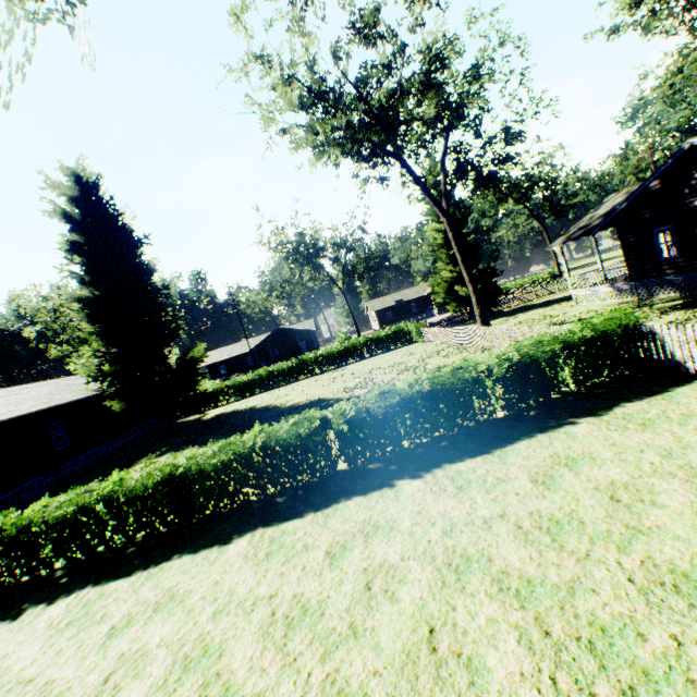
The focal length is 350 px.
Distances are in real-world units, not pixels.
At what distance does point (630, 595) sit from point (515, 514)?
6.21 ft

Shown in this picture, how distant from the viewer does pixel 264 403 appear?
86.5 feet

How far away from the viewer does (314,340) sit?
193 feet

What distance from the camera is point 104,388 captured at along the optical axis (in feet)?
78.7

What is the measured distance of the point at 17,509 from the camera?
1716cm

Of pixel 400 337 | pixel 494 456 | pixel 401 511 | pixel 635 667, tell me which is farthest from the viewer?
pixel 400 337

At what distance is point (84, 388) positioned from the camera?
76.0ft

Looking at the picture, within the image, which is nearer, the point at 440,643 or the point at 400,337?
the point at 440,643

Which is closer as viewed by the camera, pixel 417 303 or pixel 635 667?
pixel 635 667

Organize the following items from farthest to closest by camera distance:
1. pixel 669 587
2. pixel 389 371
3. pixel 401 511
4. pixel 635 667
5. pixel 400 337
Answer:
pixel 400 337 > pixel 389 371 > pixel 401 511 > pixel 669 587 > pixel 635 667

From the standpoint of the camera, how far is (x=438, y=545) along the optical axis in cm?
561

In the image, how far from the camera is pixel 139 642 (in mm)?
5605

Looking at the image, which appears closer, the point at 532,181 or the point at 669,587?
the point at 669,587

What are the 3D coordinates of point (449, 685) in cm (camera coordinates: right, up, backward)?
(103, -345, -357)

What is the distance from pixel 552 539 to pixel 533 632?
4.98ft

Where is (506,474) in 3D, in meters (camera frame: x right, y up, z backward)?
(3.17, -2.51, -6.96)

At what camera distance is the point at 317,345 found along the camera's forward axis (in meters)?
64.0

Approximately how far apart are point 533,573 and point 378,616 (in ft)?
6.93

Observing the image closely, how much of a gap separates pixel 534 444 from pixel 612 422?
5.74 feet

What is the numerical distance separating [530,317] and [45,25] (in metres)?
28.3

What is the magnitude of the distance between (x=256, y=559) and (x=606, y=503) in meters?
6.19

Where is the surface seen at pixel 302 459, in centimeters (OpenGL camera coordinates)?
(-119, -285, -898)

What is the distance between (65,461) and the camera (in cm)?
2062
